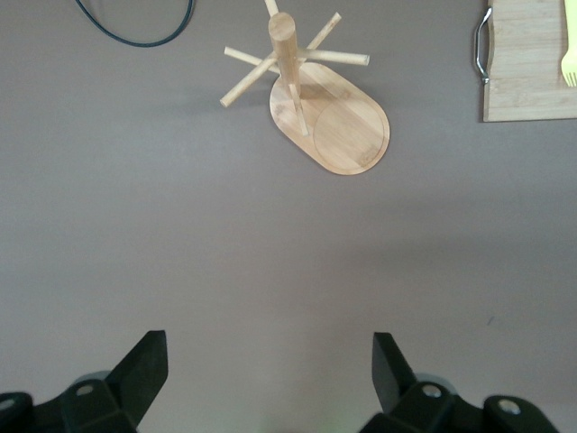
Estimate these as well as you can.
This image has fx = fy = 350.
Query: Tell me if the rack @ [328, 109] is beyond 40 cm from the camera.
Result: yes
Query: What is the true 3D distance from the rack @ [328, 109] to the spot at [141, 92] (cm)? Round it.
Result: About 32 cm, straight-line.
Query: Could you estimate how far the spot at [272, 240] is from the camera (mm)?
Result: The spot at [272, 240] sits about 633 mm away.
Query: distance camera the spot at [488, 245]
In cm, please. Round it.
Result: Close to 62 cm.
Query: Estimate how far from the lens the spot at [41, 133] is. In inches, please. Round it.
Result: It's roughly 24 in from the lens.
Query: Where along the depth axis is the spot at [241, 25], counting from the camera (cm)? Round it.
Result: I'd say 58 cm.
